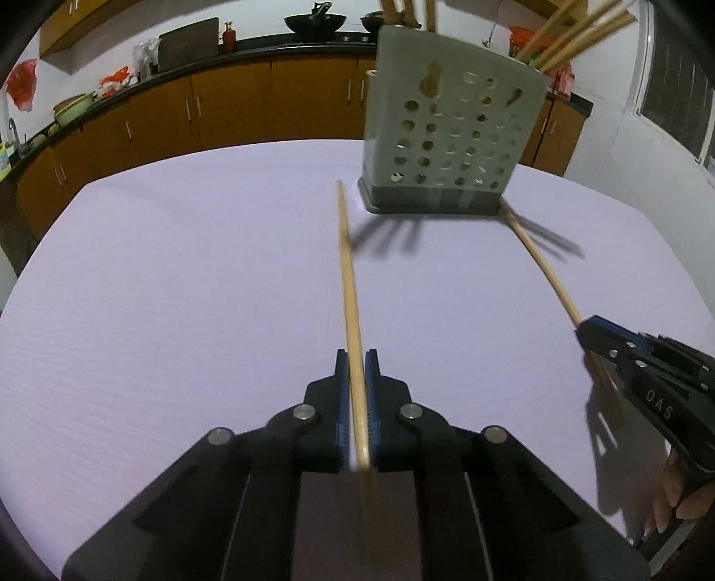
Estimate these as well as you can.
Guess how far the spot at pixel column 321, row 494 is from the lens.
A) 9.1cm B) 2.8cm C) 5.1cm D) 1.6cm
A
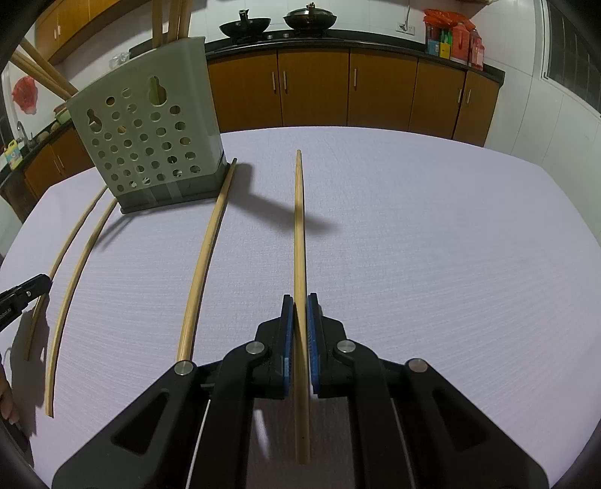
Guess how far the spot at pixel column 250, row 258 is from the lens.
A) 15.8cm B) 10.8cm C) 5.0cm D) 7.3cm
A
